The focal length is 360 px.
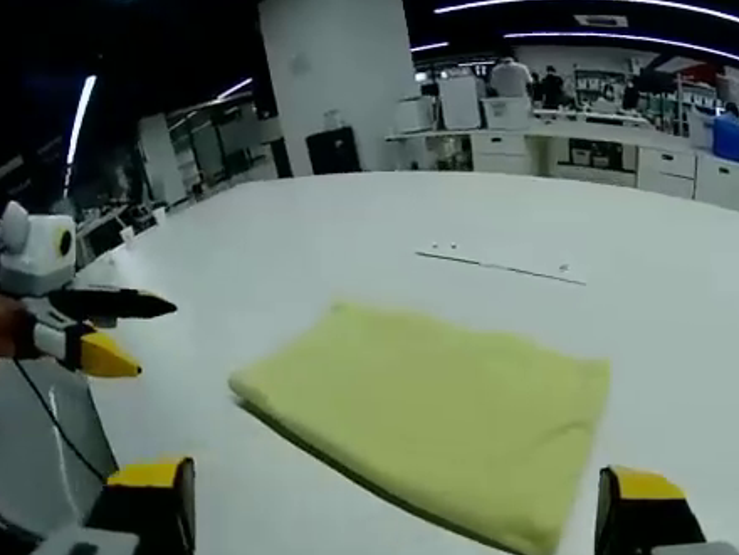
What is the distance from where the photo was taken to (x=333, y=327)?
0.47 meters

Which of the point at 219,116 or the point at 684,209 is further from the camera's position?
the point at 219,116

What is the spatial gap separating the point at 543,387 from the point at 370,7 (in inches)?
138.63

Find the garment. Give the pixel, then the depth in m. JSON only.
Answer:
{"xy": [439, 411], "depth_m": 0.312}

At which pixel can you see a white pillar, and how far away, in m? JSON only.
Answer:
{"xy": [338, 66], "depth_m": 2.669}

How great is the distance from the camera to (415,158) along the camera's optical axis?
3.09m

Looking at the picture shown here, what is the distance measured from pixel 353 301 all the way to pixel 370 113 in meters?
2.79

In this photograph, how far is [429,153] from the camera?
313.6 centimetres

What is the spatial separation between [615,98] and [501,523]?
623.1 cm

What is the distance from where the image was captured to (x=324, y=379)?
382mm

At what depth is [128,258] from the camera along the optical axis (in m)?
1.15

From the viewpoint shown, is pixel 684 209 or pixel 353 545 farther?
pixel 684 209

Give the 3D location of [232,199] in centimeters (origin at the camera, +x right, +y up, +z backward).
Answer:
(-66.3, 38.4, -160.2)

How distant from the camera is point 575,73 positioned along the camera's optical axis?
15.468 feet

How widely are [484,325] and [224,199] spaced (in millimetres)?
1616

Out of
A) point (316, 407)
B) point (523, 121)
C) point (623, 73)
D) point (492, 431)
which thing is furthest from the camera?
point (623, 73)

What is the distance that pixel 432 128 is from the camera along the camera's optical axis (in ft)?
8.32

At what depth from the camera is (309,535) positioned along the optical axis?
0.723ft

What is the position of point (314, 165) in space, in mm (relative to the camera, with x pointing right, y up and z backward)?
(-468, 951, -2889)
